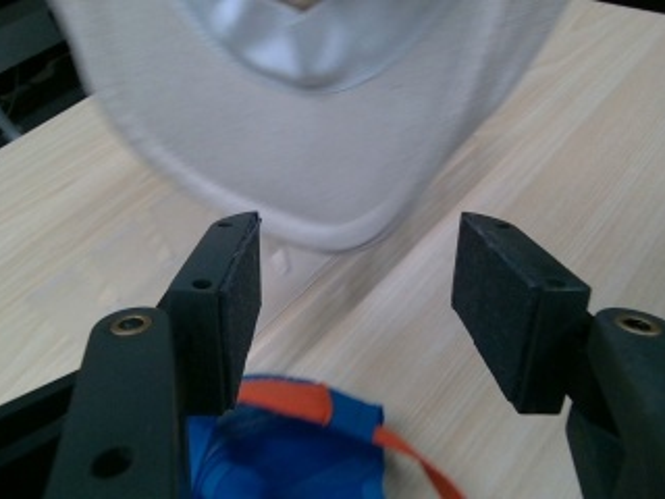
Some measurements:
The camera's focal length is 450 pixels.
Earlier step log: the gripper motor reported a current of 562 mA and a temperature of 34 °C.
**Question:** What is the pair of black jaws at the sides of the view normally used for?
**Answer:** Gripping and holding objects

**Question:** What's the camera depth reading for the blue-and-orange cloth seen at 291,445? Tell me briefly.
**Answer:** Maybe 22.1 cm.

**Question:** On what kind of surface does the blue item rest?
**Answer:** The blue item rests on a light surface with a wood-grain pattern.

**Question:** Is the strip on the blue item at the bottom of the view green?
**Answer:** No, the strip is orange.

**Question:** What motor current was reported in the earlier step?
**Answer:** The reported motor current was 562 mA.

